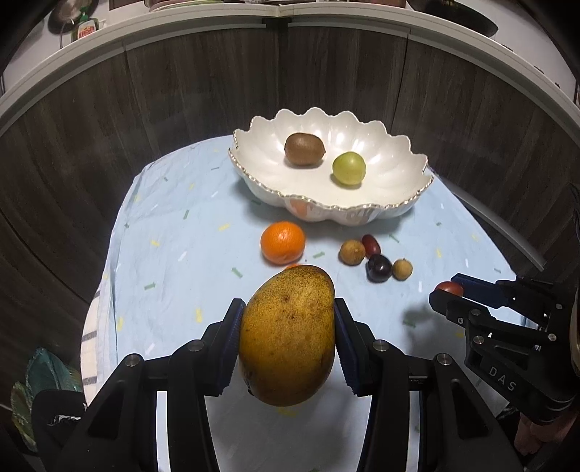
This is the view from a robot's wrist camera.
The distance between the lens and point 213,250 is 242 millimeters.
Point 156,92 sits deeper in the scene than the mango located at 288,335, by 250 millimeters.
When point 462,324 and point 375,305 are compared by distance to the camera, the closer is point 462,324.
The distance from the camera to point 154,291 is 205 millimeters.
